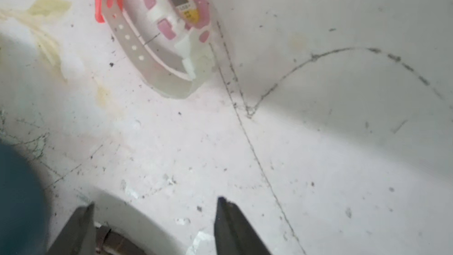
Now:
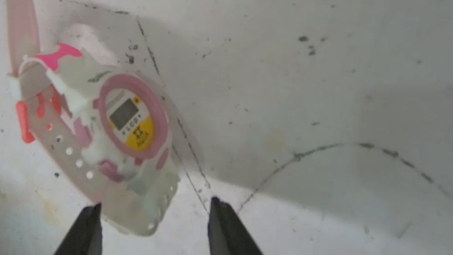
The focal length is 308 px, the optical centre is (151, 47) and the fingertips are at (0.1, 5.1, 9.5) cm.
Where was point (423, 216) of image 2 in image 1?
[417, 115]
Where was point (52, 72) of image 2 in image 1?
out of view
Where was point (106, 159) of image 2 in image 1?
[164, 18]
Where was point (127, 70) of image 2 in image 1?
out of view
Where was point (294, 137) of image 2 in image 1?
[314, 41]
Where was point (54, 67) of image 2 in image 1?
out of view
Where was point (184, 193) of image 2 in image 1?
[214, 85]
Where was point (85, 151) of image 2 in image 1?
[149, 12]
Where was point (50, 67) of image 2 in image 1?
out of view
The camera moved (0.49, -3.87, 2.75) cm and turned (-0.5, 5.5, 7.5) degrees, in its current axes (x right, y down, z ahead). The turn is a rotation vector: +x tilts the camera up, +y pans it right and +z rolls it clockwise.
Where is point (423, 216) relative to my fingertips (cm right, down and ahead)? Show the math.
In image 1: (417, 115)
Lens distortion: small
With the camera's turn undone = (417, 115) rotated by (0.5, -5.5, -7.5) degrees = (375, 77)
Parallax in y = 77 − 216 = -139 px
Pixels from centre = 77 − 47 = 30 px
Depth = (focal length × move down − pixels from centre × move ahead) ÷ parallax = (308 × (-3.87) − 30 × 2.75) ÷ (-139) = (-1191.96 − 82.5) ÷ (-139) = -1274.46 ÷ (-139) = 9.2 cm
Right of the camera ≈ 8.2 cm
Down from the camera ≈ 4.7 cm
From the fingertips = (right, down, depth) − fingertips = (8.2, 4.7, 9.2) − (0.1, 5.1, 9.5) = (8.1, -0.4, -0.3) cm
If I closed now, would that point be between the fingertips? no
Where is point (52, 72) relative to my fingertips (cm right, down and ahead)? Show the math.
In image 1: out of view, so can't triangulate
Depth ≈ 9.4 cm
Right of the camera = (x − centre x) × depth ÷ focal length = (52 − 151) × 9.4 ÷ 308 = -3.0 cm
Down from the camera = (y − centre y) × depth ÷ focal length = (72 − 47) × 9.4 ÷ 308 = 0.8 cm
From the fingertips = (right, down, depth) − fingertips = (-3.0, 0.8, 9.4) − (0.1, 5.1, 9.5) = (-3.1, -4.3, -0.1) cm
If I closed now, would that point be between the fingertips? no
